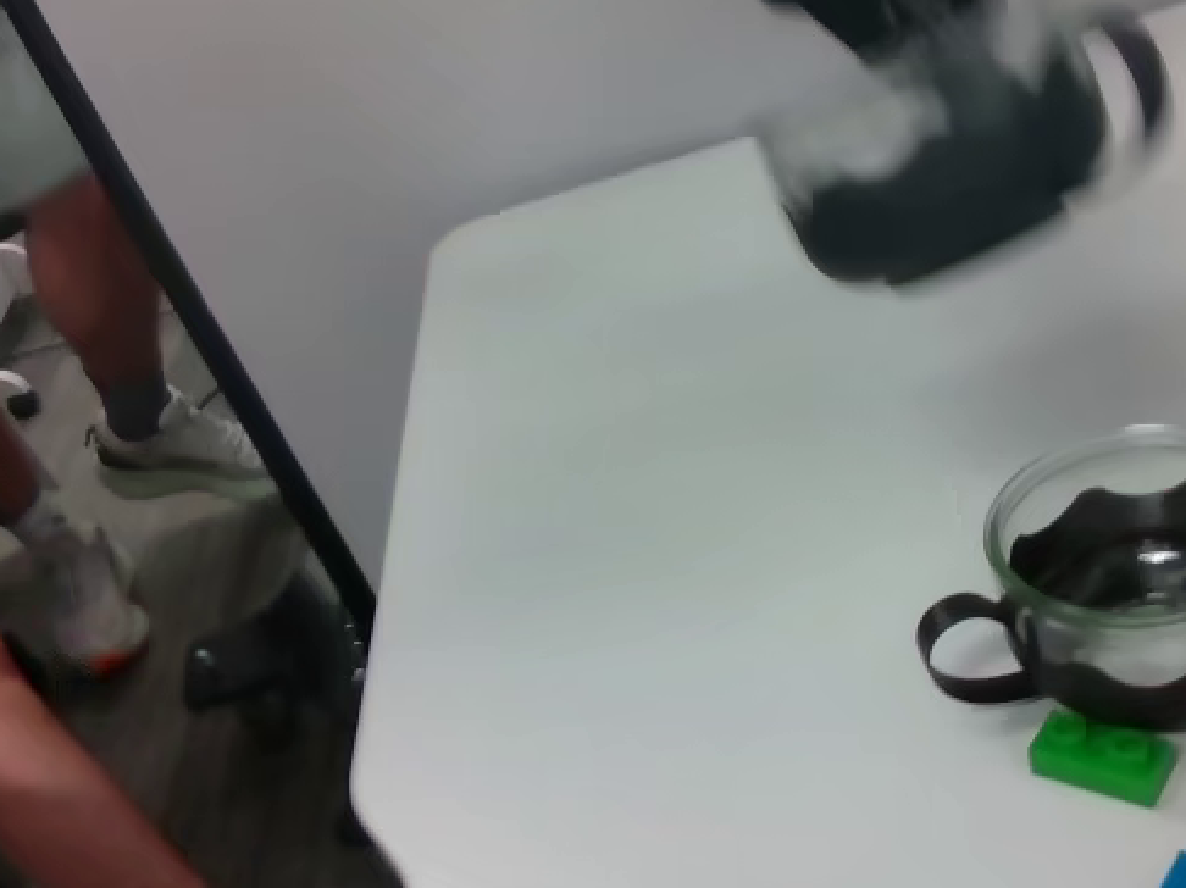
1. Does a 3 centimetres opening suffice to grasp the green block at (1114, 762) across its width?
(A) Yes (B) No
A
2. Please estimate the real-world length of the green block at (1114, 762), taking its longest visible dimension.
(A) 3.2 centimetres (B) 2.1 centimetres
A
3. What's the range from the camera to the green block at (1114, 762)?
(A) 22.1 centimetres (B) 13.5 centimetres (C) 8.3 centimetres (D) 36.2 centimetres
D
